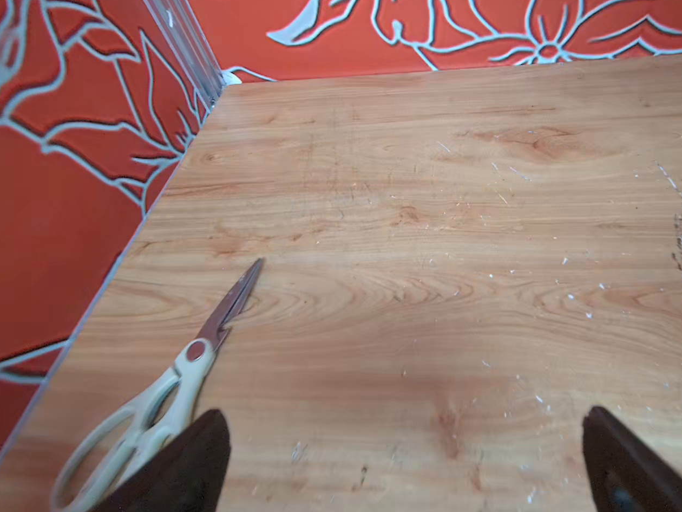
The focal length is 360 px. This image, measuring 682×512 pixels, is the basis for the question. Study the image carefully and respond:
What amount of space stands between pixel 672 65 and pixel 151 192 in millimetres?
682

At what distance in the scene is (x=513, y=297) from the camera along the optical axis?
281 mm

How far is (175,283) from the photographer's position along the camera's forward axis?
37.9cm

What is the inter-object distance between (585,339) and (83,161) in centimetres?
50.2

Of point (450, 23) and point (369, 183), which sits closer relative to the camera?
point (369, 183)

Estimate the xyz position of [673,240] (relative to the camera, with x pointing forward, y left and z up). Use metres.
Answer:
(0.267, -0.283, 0.011)

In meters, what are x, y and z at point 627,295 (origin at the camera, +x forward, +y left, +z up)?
(0.256, -0.225, -0.030)

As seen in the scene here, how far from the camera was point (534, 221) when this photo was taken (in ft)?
1.024

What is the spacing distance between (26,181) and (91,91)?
0.114 metres

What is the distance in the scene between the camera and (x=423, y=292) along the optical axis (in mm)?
306

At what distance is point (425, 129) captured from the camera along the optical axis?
0.416 metres

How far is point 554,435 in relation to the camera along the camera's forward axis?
22.7cm

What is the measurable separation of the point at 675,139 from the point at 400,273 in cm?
32.0

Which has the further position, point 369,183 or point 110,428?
point 369,183

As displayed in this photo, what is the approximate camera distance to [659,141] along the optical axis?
322 millimetres

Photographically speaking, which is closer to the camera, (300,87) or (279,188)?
(279,188)

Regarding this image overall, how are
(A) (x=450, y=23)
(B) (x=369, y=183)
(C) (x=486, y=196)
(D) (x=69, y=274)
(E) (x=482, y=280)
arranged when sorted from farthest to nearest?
(A) (x=450, y=23) → (D) (x=69, y=274) → (B) (x=369, y=183) → (C) (x=486, y=196) → (E) (x=482, y=280)

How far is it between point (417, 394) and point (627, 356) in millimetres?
152

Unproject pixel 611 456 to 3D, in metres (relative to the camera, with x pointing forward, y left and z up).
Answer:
(0.078, -0.062, -0.043)

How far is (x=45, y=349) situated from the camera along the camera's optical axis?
40.2cm

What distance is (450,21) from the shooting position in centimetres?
44.8

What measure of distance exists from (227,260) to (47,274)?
6.52 inches

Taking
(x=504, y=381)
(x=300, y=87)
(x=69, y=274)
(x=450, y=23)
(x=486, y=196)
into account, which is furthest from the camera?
(x=300, y=87)
